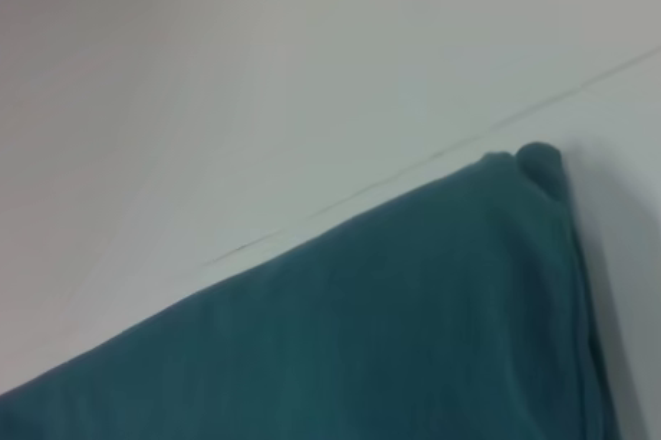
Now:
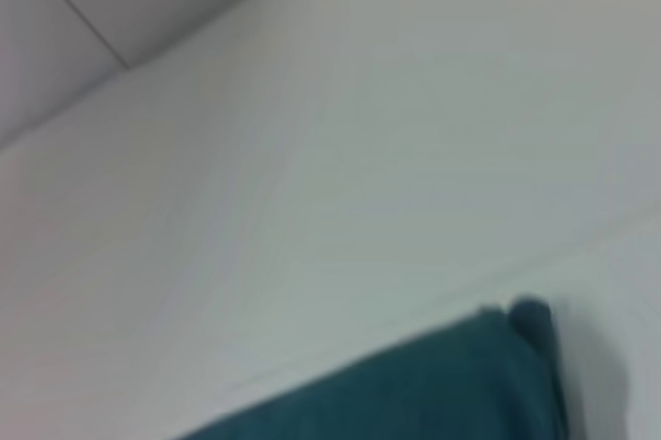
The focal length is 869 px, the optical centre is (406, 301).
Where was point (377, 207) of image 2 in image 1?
[351, 59]
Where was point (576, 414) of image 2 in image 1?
[598, 269]
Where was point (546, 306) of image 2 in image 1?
[556, 151]
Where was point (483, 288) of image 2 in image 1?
[480, 138]
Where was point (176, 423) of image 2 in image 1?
[141, 307]
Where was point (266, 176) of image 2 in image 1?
[222, 34]
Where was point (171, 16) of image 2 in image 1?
out of view
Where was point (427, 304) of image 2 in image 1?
[416, 160]
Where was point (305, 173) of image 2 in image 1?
[266, 27]
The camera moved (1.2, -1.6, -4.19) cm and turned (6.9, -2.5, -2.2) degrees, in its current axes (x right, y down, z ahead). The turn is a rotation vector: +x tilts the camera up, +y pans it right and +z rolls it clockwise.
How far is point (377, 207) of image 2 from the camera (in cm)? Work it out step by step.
Match in image 1: (351, 59)
Lens distortion: small
Without the rotation = (351, 59) rotated by (-6.9, 2.5, 2.2) degrees = (397, 168)
Shift in y = 168 - 207 = -39 px
Pixels from centre = 168 - 301 = -133 px
Depth = (focal length * move down - pixels from centre * move ahead) / shift = (869 * (-1.6) - (-133) * (-4.19)) / (-39) = (-1390.4 - 557.27) / (-39) = -1947.67 / (-39) = 49.9 cm
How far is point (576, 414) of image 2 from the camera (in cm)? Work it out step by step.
Match in image 1: (598, 269)
Lens distortion: small
Without the rotation = (598, 269) rotated by (-6.9, 2.5, 2.2) degrees = (638, 382)
Shift in x = 638 - 576 = 62 px
Pixels from centre = 638 - 406 = 232 px
Depth = (focal length * move right - pixels from centre * move ahead) / shift = (869 * 1.2 - 232 * (-4.19)) / 62 = (1042.8 - (-972.08)) / 62 = 2014.88 / 62 = 32.5 cm
